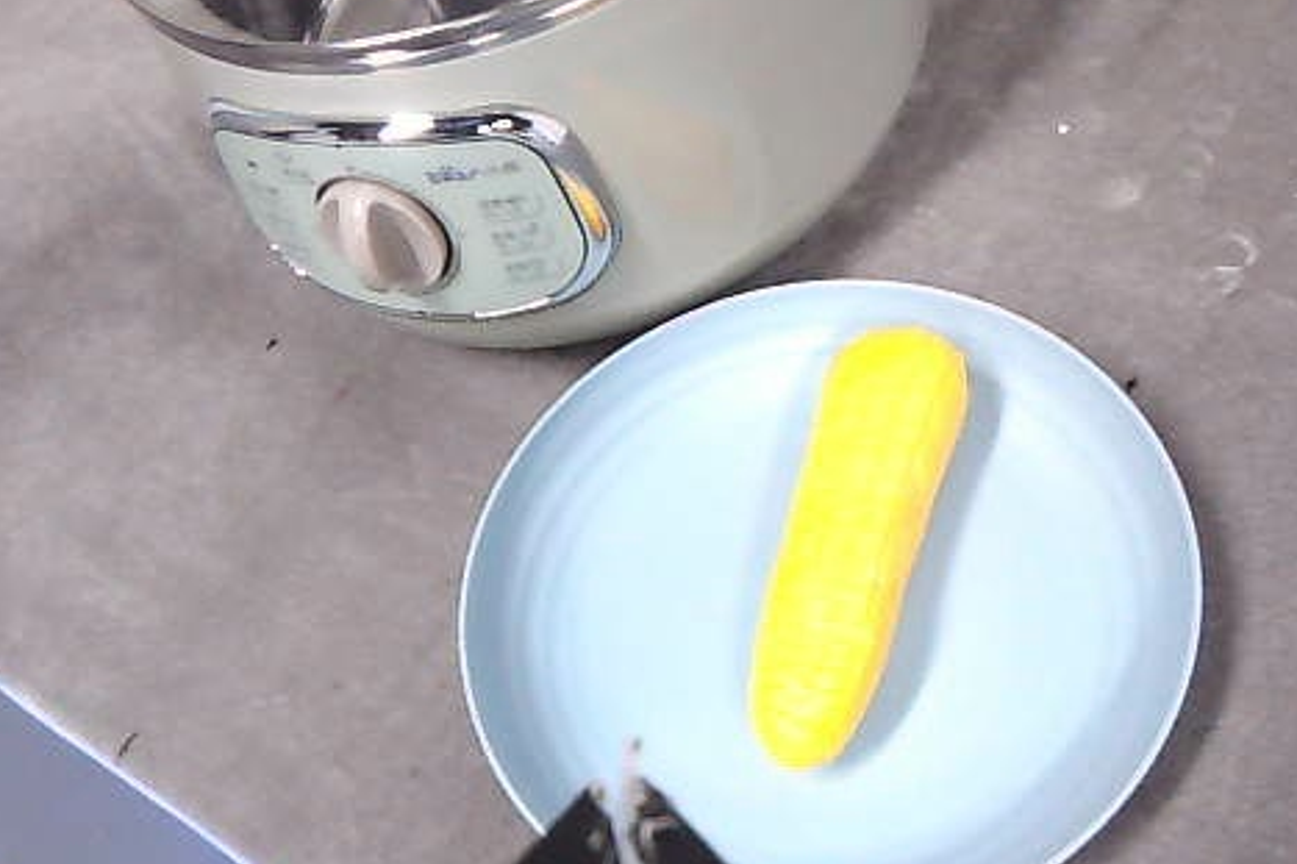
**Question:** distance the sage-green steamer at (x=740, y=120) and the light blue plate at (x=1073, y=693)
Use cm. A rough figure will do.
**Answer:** 18 cm

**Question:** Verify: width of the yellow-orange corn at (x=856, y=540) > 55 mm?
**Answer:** nope

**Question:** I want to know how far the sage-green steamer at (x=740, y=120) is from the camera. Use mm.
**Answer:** 349 mm

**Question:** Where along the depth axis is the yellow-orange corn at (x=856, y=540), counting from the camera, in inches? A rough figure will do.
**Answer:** 13 in

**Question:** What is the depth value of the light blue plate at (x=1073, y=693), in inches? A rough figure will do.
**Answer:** 13 in

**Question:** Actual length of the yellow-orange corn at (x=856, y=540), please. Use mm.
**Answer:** 128 mm

